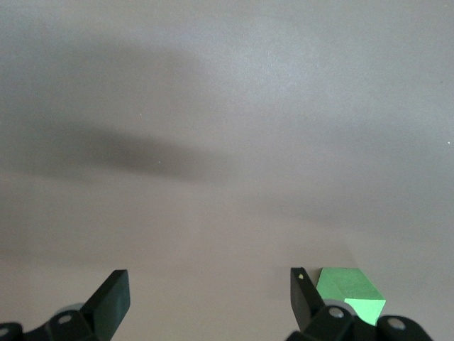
Q: On which side, left or right, of the fingers is the green cube?
A: Right
Q: Along the tool's pointing axis, how far past the tip is the green cube?
A: Around 190 mm
